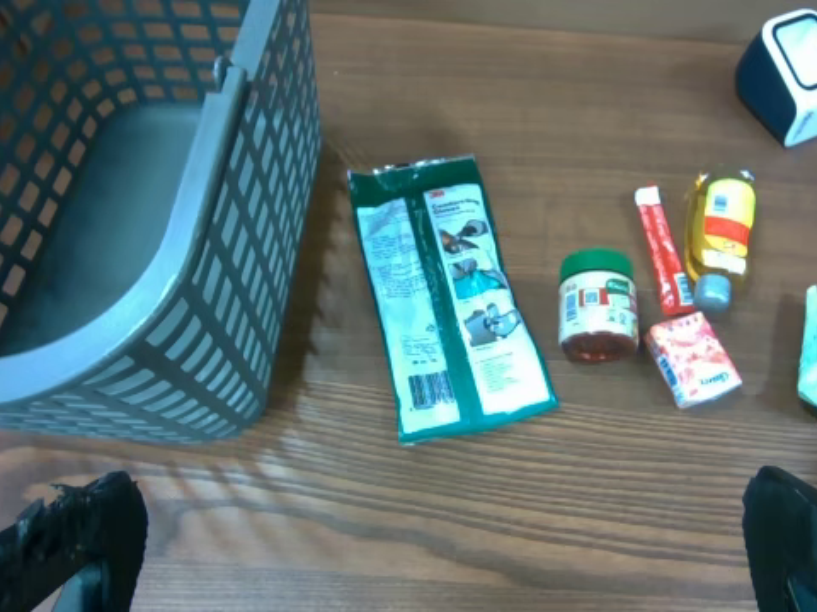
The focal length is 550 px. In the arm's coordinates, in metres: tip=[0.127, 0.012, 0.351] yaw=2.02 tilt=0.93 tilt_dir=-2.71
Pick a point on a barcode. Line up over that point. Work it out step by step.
Barcode: at (431, 390)
Going straight down, the gripper lands at: (442, 571)
Offset right in the picture ~ -0.012 m
Offset up in the picture ~ 0.140 m
Picture right, in the arm's axes = (cos(yaw), sin(yaw)) = (cos(2.02), sin(2.02)) = (-0.434, 0.901)
Picture up, in the arm's axes = (-sin(yaw), cos(yaw)) = (-0.901, -0.434)
Move = offset right * picture right + offset up * picture up = -0.012 * (-0.434, 0.901) + 0.140 * (-0.901, -0.434) = (-0.121, -0.072) m
Goal = tip + move = (0.127, 0.012) + (-0.121, -0.072) = (0.006, -0.060) m
Length of the move = sqrt((-0.121)**2 + (-0.072)**2) = 0.141 m
Already lined up (within 0.02 m)? 0.141 >= 0.02, so no
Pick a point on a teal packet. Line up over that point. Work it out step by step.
Teal packet: at (465, 359)
Going straight down, the gripper lands at: (442, 571)
Offset right in the picture ~ 0.017 m
Offset up in the picture ~ 0.169 m
Picture right, in the arm's axes = (cos(yaw), sin(yaw)) = (cos(2.02), sin(2.02)) = (-0.434, 0.901)
Picture up, in the arm's axes = (-sin(yaw), cos(yaw)) = (-0.901, -0.434)
Move = offset right * picture right + offset up * picture up = 0.017 * (-0.434, 0.901) + 0.169 * (-0.901, -0.434) = (-0.160, -0.058) m
Goal = tip + move = (0.127, 0.012) + (-0.160, -0.058) = (-0.033, -0.046) m
Length of the move = sqrt((-0.160)**2 + (-0.058)**2) = 0.170 m
Already lined up (within 0.02 m)? 0.170 >= 0.02, so no
